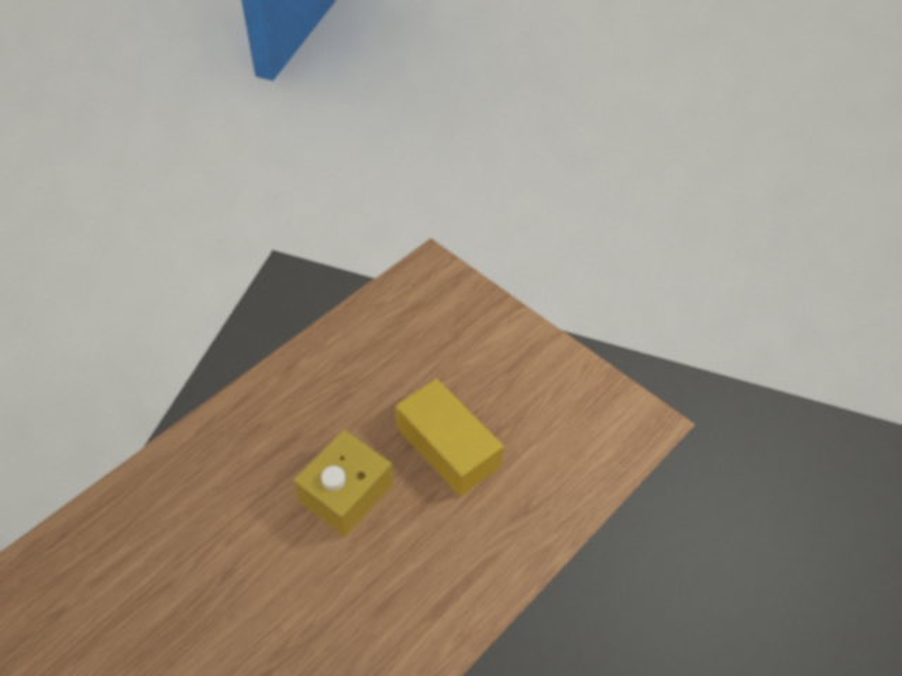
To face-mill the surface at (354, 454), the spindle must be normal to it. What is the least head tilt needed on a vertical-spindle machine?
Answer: Approx. 0°
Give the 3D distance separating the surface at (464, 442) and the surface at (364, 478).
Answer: Approx. 0.099 m
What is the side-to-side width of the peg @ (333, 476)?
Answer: Approx. 0.020 m
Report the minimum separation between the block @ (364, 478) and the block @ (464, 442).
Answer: Approx. 0.042 m
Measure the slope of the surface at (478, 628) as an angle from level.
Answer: Approx. 0°
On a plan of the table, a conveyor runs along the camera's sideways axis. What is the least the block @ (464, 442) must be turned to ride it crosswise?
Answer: Approx. 41°
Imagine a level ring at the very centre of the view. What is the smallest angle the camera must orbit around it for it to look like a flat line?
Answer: Approx. 52°
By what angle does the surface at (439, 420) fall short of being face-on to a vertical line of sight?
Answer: Approx. 0°
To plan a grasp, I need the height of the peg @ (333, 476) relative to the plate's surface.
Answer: Approx. 0.008 m
